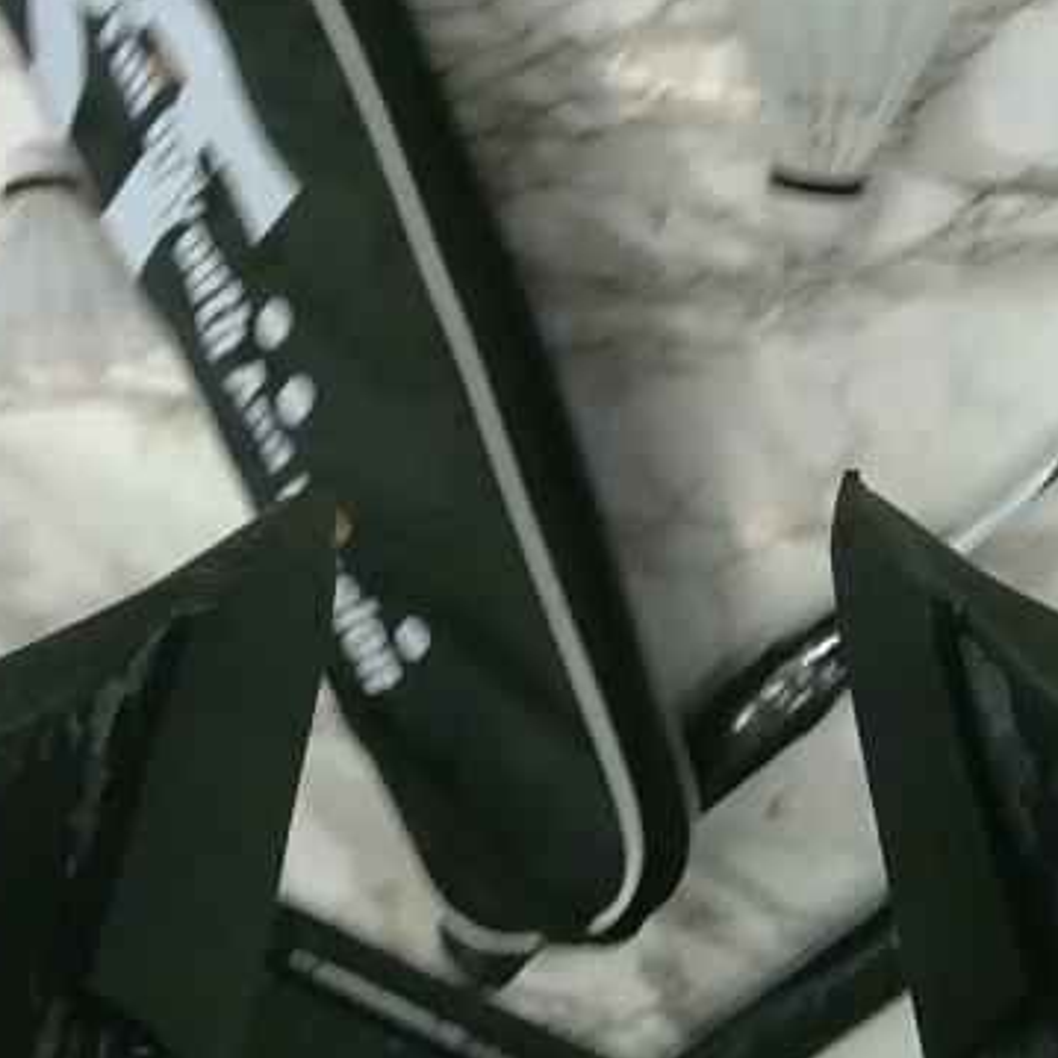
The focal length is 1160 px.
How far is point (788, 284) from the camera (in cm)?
33.3
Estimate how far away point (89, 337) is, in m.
0.420
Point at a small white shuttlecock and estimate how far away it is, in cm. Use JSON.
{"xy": [60, 313], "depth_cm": 41.9}
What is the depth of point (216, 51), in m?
0.320
